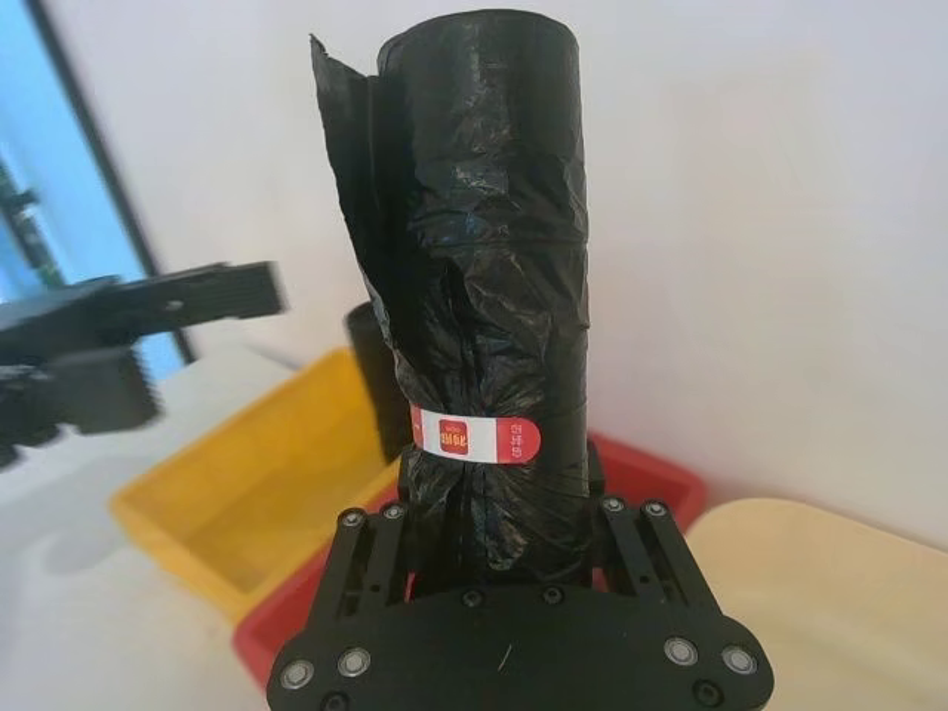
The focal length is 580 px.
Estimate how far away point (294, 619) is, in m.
0.337
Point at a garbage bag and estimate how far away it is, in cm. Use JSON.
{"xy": [455, 147], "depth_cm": 11.7}
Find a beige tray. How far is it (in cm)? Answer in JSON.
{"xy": [840, 599], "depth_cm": 32.5}
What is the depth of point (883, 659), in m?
0.316
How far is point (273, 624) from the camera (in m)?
0.326
